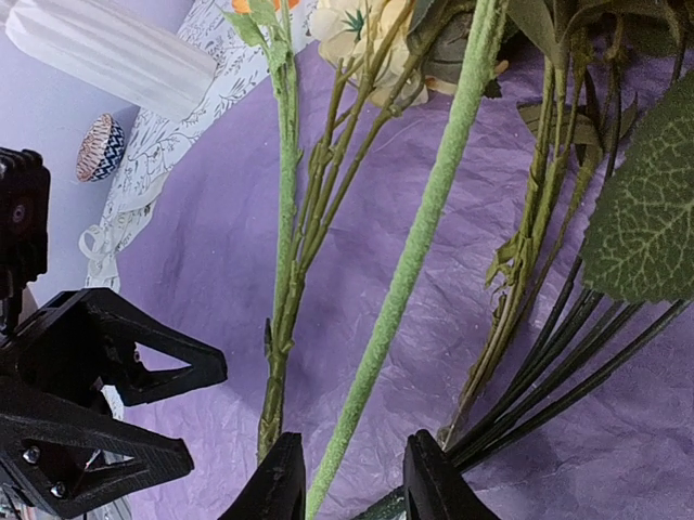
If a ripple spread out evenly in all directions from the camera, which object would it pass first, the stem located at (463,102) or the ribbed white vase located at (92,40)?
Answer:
the stem
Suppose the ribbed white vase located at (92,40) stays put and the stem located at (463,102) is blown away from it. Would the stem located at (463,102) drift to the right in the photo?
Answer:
yes
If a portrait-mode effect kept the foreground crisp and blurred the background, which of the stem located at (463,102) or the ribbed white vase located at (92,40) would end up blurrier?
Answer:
the ribbed white vase
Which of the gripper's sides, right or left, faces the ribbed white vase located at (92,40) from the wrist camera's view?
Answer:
left
